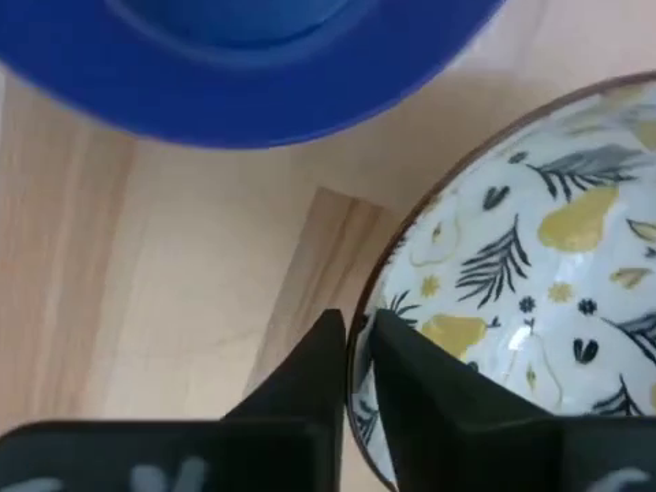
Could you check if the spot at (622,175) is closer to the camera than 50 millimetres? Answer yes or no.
No
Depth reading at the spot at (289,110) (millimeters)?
91
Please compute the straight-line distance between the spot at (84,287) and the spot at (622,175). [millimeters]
155
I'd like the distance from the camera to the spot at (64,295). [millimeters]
135
